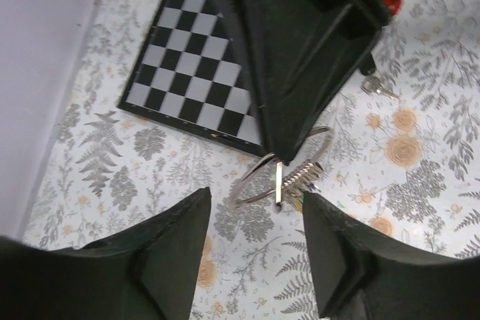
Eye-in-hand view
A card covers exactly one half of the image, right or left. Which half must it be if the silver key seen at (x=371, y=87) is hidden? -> right
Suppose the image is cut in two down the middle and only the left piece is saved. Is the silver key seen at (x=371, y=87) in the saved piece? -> no
